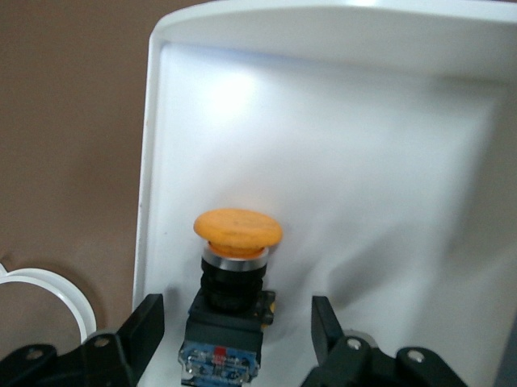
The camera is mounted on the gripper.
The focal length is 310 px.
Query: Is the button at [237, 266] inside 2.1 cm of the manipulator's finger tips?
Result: no
